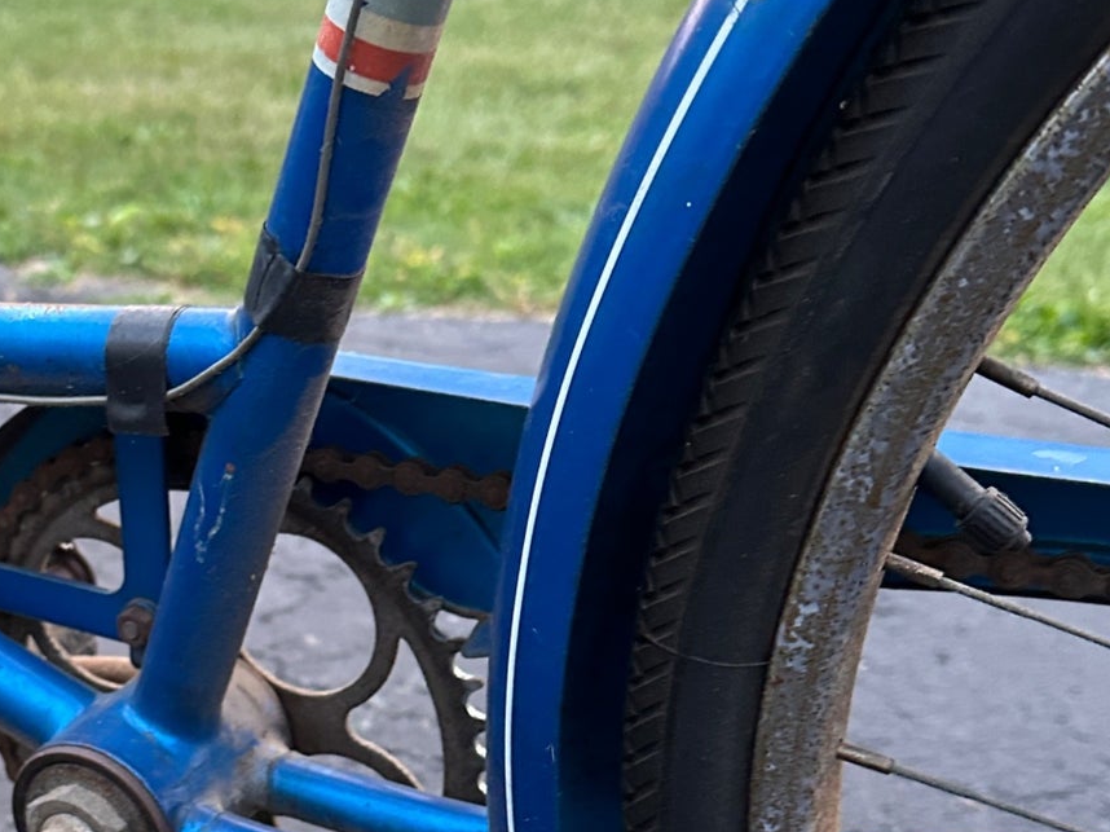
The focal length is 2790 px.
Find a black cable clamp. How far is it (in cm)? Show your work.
Location: (137, 373)
Opposite edges: (133, 436), (142, 309)
Span in pixels = √((142 - 133)² + (436 - 309)²) = 127 px
Real span ≈ 3.7 cm
Distance = focal length × real span / span in pixels = 2790 × 3.7 / 127 = 81.3 cm
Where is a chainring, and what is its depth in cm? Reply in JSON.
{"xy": [309, 713], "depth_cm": 93.3}
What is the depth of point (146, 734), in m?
0.846
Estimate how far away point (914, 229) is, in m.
0.649
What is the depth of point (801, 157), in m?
0.668
